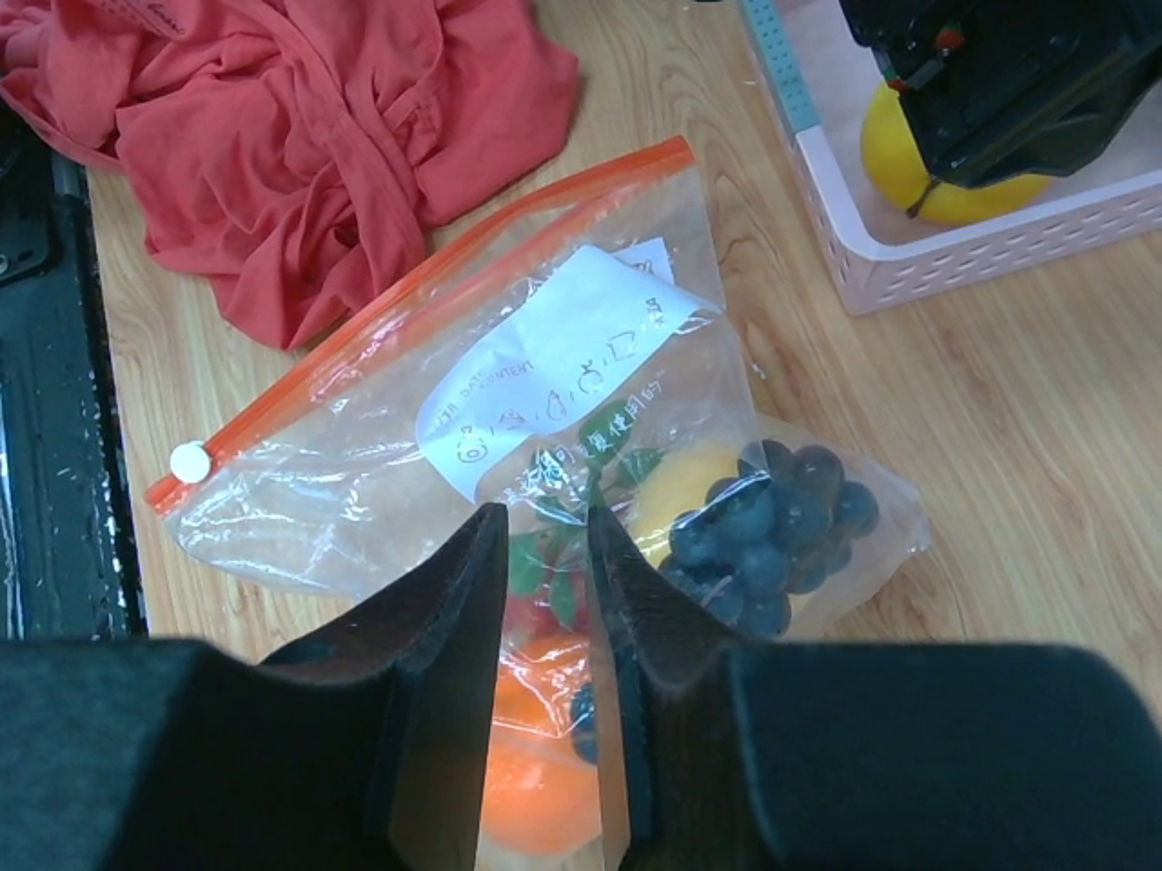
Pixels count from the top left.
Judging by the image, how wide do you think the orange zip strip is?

24 millimeters

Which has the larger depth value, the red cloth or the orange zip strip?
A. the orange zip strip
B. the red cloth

B

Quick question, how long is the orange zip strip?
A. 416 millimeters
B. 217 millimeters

B

